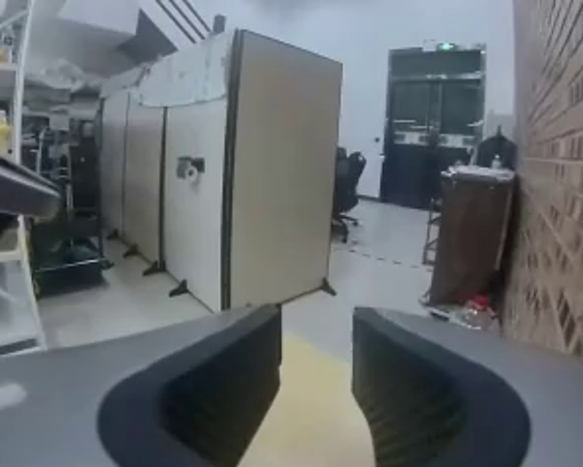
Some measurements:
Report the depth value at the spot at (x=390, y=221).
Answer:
4.60 meters
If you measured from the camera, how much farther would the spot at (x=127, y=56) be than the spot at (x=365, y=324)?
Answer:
3.58 meters
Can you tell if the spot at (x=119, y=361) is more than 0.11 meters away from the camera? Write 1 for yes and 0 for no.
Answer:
0
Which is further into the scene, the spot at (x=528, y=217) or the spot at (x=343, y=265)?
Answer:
the spot at (x=343, y=265)
